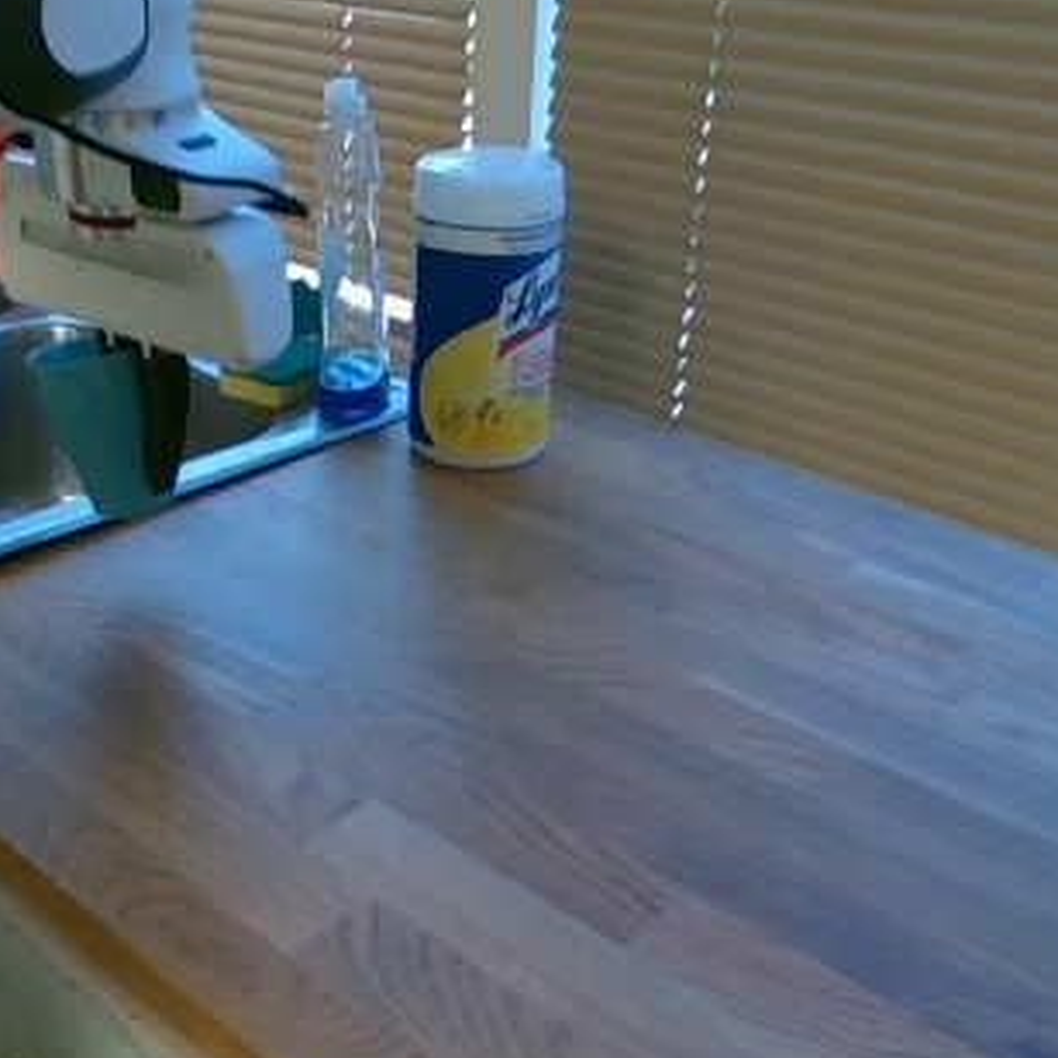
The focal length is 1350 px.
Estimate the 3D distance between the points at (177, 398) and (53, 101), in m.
0.211
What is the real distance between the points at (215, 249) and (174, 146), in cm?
5.3
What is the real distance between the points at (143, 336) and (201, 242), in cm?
9.6
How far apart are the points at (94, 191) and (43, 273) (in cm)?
10.4
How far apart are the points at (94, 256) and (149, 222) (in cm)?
6.7
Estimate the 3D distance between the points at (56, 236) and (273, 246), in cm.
14.4
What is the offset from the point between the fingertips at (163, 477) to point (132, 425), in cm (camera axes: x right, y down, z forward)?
-1.4, -2.7, -2.2
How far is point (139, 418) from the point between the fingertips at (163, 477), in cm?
4.3
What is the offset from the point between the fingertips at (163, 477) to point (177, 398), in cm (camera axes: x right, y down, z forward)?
1.4, -4.0, -3.8
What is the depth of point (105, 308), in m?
0.744
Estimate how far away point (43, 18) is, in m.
0.555
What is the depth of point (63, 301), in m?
0.764
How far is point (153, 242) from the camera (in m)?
0.700
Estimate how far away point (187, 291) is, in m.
0.697
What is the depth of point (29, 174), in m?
0.737
